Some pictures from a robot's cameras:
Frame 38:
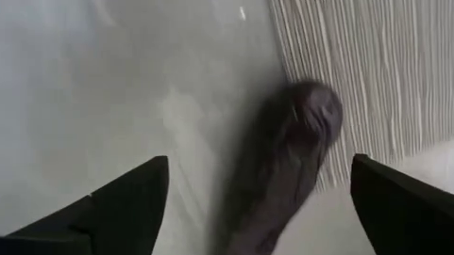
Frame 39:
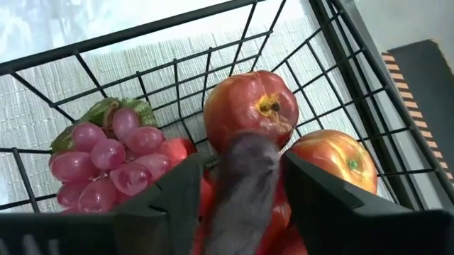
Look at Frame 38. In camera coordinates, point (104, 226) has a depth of 0.064 metres.
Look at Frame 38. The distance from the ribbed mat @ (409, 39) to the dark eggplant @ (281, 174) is 0.099 metres.
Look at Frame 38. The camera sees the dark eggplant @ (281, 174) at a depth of 0.143 metres.
